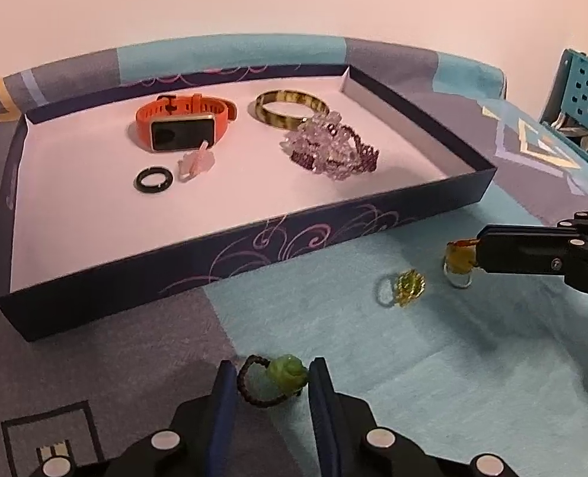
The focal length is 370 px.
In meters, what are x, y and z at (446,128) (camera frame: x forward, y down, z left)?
(0.259, -0.088, -0.119)

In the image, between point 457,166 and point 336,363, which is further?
point 457,166

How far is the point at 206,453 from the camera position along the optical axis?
0.07 meters

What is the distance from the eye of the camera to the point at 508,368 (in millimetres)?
148

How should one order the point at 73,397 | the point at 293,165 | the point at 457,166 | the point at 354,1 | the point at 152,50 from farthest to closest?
the point at 354,1, the point at 152,50, the point at 457,166, the point at 293,165, the point at 73,397

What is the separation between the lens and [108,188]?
0.19 meters

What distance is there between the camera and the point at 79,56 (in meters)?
0.27

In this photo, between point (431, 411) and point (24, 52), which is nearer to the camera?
point (431, 411)

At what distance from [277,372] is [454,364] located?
8.5 centimetres

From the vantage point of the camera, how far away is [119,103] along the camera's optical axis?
9.66 inches

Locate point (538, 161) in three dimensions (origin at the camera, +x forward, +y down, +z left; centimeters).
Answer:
(33.7, -9.3, -27.5)

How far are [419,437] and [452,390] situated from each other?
28 millimetres

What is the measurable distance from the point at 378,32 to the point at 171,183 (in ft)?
1.20

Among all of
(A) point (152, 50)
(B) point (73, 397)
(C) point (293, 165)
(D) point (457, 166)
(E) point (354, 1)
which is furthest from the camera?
(E) point (354, 1)

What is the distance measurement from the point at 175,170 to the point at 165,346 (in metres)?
0.12

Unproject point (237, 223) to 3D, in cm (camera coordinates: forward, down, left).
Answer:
(18.8, -0.8, 2.9)

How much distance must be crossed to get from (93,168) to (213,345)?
14.6 cm

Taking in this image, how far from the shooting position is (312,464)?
0.359 feet

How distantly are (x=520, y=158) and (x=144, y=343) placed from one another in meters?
0.38

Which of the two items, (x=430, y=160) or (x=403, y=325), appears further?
(x=430, y=160)

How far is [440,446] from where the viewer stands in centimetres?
11.8

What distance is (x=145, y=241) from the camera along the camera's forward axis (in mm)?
169

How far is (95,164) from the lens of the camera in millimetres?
208
